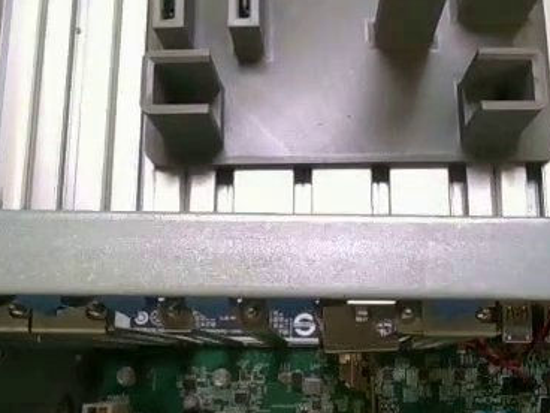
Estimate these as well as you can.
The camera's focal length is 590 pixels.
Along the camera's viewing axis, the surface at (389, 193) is 0.298 m out.
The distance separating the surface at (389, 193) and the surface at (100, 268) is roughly 0.205 m.
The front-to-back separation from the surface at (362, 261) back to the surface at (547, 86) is 0.193 m.
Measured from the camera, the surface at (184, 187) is 0.301 m away.
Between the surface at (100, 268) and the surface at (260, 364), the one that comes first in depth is the surface at (100, 268).
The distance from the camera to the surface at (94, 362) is 0.262 m.
